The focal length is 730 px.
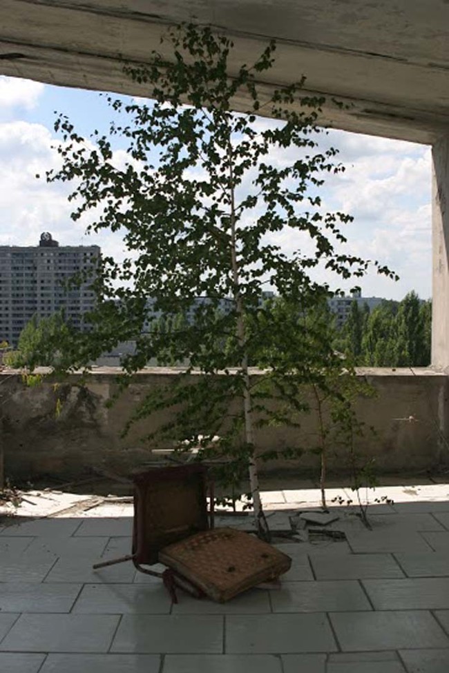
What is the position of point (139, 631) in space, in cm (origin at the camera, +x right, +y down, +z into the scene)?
(-41, 143, 353)

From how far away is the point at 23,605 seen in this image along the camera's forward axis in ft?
12.7

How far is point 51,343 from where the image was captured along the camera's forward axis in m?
4.46

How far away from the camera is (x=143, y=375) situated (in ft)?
22.2

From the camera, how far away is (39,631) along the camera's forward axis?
139 inches

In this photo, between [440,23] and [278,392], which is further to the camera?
[278,392]

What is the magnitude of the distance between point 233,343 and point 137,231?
0.97 meters

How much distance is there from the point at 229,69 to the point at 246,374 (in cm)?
250

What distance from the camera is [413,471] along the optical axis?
6898 mm

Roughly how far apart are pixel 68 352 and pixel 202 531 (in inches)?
54.1

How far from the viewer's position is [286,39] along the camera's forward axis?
493cm

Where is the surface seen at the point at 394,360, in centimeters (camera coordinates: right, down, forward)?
(237, 34, 1024)

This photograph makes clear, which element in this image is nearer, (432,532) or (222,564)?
(222,564)

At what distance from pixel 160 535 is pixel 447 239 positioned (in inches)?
166

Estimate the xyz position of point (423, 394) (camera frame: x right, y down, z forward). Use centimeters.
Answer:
(188, 54, 691)

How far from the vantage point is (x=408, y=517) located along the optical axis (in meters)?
5.50

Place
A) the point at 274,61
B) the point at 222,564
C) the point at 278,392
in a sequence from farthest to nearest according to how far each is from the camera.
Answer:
1. the point at 278,392
2. the point at 274,61
3. the point at 222,564

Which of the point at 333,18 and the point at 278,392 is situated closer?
the point at 333,18

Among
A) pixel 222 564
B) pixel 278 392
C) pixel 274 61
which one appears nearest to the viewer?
pixel 222 564

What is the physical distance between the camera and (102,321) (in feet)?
15.1

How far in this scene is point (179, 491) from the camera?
4.45 m

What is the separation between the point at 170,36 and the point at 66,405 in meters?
3.38

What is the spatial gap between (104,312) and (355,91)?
3.05 meters
